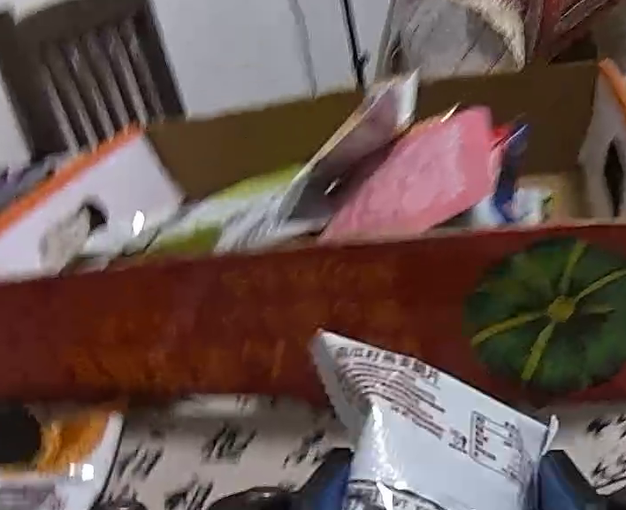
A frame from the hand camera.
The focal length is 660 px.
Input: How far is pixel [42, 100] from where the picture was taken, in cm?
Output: 95.6 cm
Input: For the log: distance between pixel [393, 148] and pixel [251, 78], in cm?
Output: 156.1 cm
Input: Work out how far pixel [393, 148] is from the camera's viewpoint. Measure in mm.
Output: 246 mm
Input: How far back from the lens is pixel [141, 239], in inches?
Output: 12.8 in
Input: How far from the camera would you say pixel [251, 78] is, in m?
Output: 1.732 m
